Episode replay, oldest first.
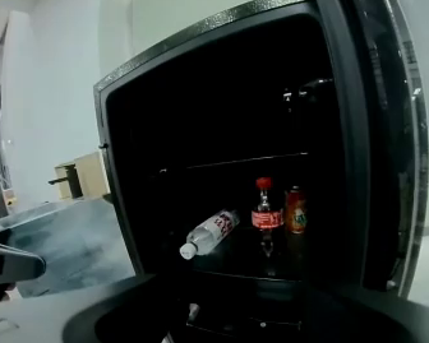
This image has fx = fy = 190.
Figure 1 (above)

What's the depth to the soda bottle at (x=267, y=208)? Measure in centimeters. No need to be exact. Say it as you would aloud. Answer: thirty-five centimetres
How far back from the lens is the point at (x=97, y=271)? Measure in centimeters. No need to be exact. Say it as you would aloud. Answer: seventy-three centimetres
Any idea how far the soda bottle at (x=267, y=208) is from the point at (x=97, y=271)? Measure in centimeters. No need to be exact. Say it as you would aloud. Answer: eighty-one centimetres
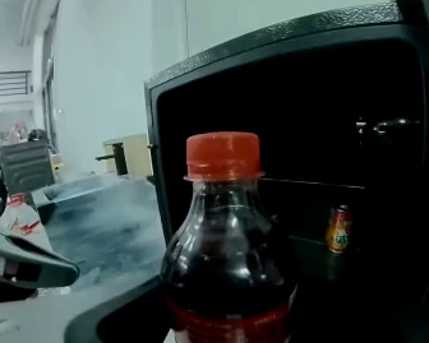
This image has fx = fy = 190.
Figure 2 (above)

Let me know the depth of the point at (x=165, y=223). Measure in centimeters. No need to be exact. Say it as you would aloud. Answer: thirty-four centimetres
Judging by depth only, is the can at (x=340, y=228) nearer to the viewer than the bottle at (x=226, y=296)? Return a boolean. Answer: false
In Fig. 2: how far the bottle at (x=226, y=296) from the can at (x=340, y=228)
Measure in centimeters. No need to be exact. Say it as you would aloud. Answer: forty-three centimetres
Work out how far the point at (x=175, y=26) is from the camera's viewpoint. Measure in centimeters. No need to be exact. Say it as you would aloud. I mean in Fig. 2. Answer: ninety-three centimetres
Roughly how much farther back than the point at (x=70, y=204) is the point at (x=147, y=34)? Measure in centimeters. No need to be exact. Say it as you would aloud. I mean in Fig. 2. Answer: twenty-four centimetres
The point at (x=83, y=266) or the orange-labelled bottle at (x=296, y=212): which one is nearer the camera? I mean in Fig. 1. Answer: the orange-labelled bottle at (x=296, y=212)
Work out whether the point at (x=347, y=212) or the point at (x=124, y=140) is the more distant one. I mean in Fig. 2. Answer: the point at (x=124, y=140)
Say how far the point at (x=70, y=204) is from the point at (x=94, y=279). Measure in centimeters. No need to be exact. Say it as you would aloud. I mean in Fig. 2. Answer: thirty-four centimetres
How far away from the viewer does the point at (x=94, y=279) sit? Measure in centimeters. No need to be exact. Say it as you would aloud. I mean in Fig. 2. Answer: sixty-nine centimetres
